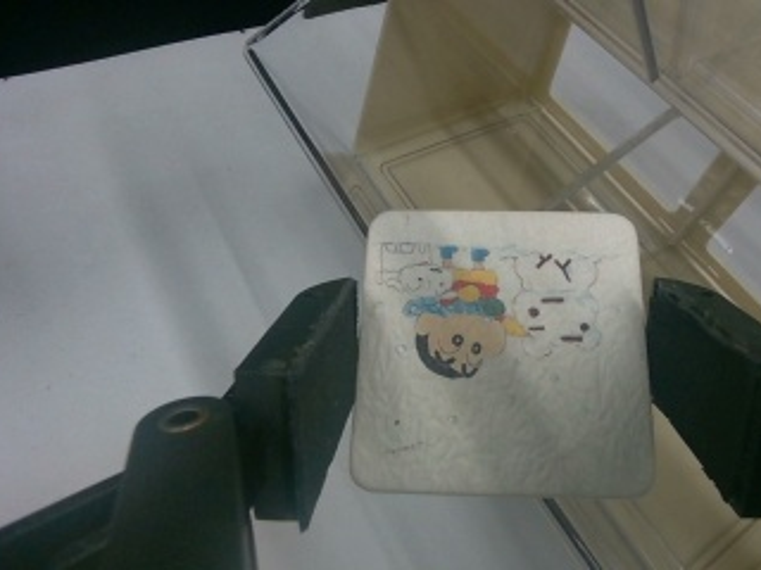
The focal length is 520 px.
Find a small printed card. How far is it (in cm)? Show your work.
Position in the image: (502, 409)
Edges: (362, 353), (645, 353)
Size in pixels = 645 - 362 = 283 px
Physical size ≈ 4.8 cm
Depth = focal length * physical size / size in pixels = 520 * 4.8 / 283 = 8.8 cm
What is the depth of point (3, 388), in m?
0.191
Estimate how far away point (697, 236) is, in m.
0.252
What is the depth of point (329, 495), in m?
0.185
